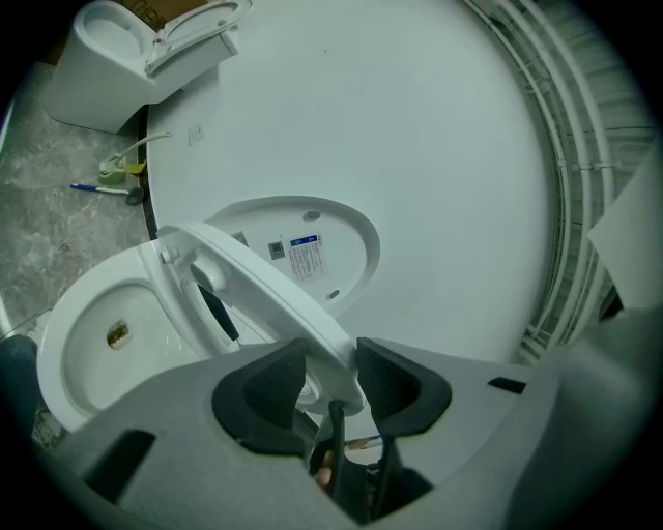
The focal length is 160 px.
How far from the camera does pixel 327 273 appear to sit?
1.697ft

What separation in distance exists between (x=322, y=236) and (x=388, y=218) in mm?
236

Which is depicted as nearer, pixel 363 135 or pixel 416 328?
pixel 363 135

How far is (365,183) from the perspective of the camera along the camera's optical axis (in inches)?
18.43

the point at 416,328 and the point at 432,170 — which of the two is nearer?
the point at 432,170

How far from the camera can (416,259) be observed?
1.845 feet

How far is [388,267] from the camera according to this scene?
55.3 cm

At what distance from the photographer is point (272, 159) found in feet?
1.380

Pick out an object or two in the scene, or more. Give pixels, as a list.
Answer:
- bowl (109, 331)

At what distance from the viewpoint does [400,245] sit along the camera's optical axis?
0.539 metres

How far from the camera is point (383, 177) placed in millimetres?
470

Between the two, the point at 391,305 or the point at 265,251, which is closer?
the point at 265,251

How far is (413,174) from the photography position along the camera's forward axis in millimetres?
479

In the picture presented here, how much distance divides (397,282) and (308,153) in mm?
549

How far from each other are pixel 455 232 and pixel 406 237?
0.260 metres

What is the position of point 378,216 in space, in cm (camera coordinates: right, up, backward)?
(15.7, 15.2, -50.2)

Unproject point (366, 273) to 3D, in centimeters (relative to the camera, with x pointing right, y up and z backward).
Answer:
(12.2, -4.2, -54.4)

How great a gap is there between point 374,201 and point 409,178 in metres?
0.164
